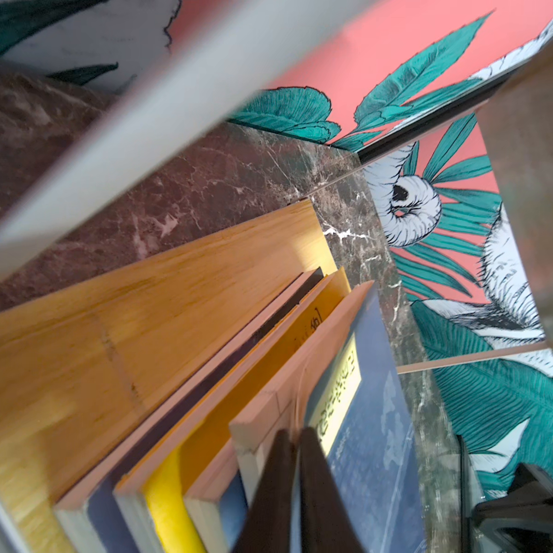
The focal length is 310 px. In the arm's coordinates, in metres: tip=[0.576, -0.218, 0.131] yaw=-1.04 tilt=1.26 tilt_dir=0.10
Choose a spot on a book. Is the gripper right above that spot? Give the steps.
Book: pixel (88, 515)
Where the gripper would land: (241, 451)
Error right in the image ≈ -0.028 m
Error up in the image ≈ -0.017 m
Image right, in the arm's axes = (cos(yaw), sin(yaw)) = (cos(-1.04), sin(-1.04)) = (0.506, -0.862)
Image up, in the arm's axes = (-sin(yaw), cos(yaw)) = (0.862, 0.506)
Move = error right * image right + error up * image up = -0.028 * (0.506, -0.862) + (-0.017) * (0.862, 0.506) = (-0.029, 0.016) m
Goal = tip + move = (0.576, -0.218) + (-0.029, 0.016) = (0.547, -0.202) m
Length of the move = sqrt((-0.029)^2 + 0.016^2) = 0.033 m
Lined up (within 0.02 m)? 0.033 >= 0.02, so no
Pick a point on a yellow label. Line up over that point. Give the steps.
Yellow label: pixel (328, 415)
Where the gripper would land: (241, 451)
Error right in the image ≈ 0.037 m
Error up in the image ≈ 0.013 m
Image right, in the arm's axes = (cos(yaw), sin(yaw)) = (cos(-1.04), sin(-1.04)) = (0.506, -0.862)
Image up, in the arm's axes = (-sin(yaw), cos(yaw)) = (0.862, 0.506)
Move = error right * image right + error up * image up = 0.037 * (0.506, -0.862) + 0.013 * (0.862, 0.506) = (0.030, -0.025) m
Goal = tip + move = (0.576, -0.218) + (0.030, -0.025) = (0.606, -0.243) m
Length of the move = sqrt(0.030^2 + (-0.025)^2) = 0.039 m
Lined up to begin with (within 0.02 m)? 0.039 >= 0.02, so no
